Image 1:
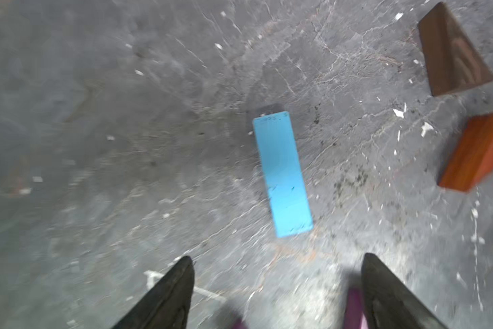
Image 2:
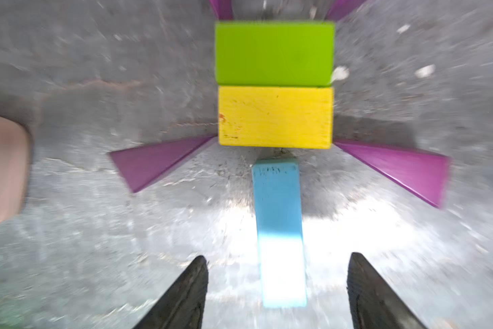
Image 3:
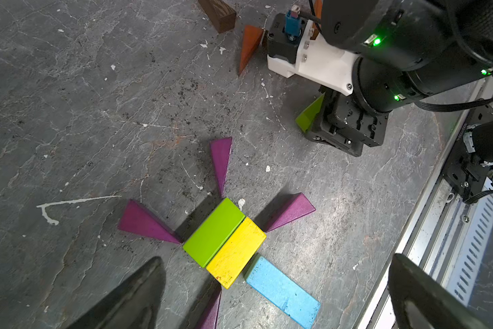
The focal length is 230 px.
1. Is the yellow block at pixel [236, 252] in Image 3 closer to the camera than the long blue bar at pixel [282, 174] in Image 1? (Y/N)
N
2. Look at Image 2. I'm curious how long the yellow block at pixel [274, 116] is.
6.0 cm
